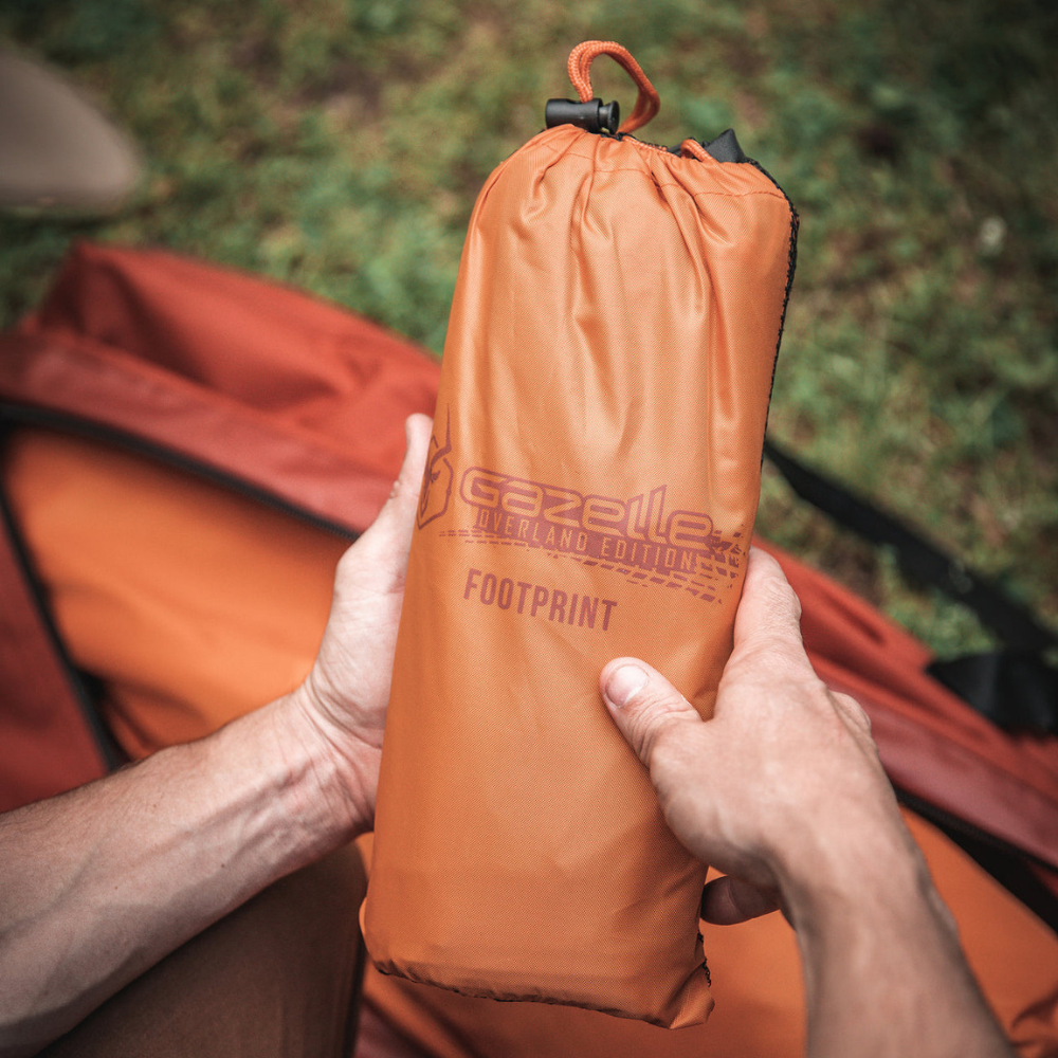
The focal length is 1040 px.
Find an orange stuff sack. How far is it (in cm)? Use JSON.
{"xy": [577, 568], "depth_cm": 35.6}
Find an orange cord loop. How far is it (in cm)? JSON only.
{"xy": [633, 70], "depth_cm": 39.3}
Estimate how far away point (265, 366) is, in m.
0.53
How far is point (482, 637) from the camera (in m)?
0.36
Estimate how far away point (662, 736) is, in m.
0.34
